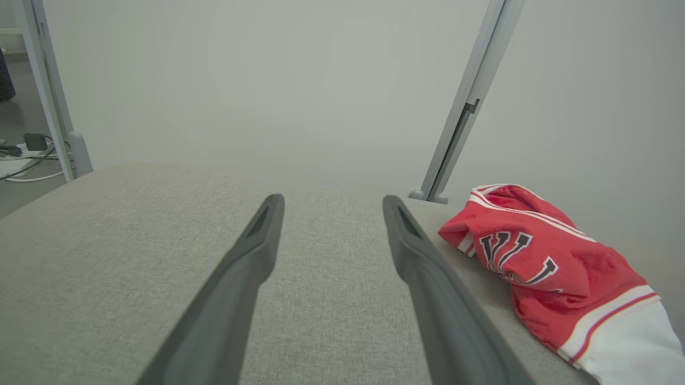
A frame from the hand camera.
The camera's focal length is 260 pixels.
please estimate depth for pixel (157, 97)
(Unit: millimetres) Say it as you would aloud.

six hundred forty-six millimetres

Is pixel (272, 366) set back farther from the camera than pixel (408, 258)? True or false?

true

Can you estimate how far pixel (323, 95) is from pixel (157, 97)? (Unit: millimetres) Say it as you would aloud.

four hundred twenty-one millimetres

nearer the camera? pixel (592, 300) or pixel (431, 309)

pixel (431, 309)

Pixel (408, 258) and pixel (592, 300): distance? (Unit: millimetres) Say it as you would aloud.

two hundred sixty-five millimetres

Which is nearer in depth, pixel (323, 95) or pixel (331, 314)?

pixel (331, 314)

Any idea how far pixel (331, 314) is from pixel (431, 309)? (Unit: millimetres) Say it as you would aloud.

one hundred seventy-one millimetres

